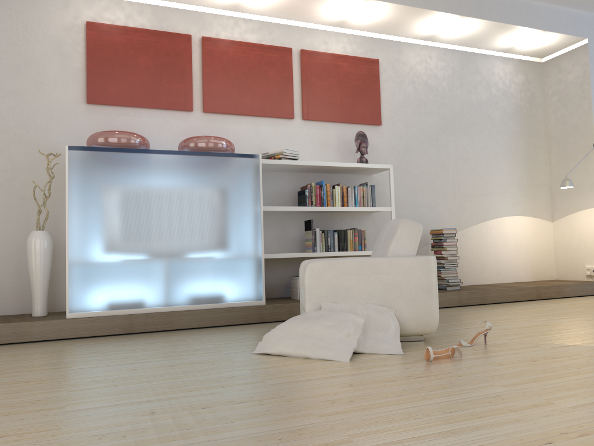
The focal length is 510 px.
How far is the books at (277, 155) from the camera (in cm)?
536.6
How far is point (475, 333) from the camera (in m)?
3.270
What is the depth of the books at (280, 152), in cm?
536.8
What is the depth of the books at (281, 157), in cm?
534.9
